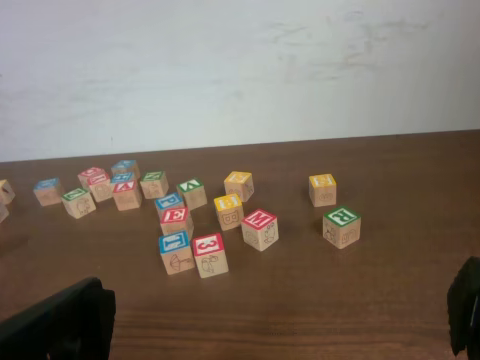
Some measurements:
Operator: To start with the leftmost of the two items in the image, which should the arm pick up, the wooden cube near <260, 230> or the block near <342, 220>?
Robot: the wooden cube
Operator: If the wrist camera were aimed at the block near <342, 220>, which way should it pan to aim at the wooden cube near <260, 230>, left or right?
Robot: left
